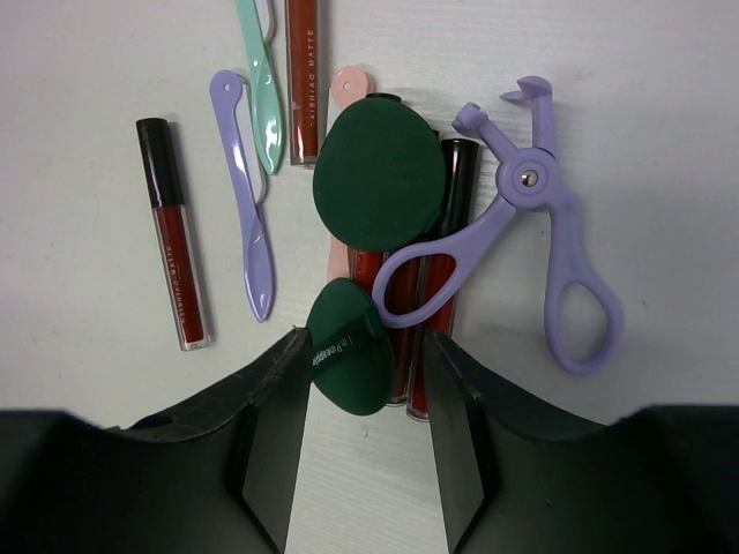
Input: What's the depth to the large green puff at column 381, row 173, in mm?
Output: 153
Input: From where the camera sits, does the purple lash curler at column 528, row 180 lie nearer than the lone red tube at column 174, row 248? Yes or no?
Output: yes
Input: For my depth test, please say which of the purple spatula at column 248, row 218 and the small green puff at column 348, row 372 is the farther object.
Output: purple spatula
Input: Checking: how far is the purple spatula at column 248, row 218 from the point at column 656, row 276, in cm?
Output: 15.2
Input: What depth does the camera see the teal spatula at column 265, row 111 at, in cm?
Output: 18.2
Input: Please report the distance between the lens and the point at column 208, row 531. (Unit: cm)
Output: 6.5
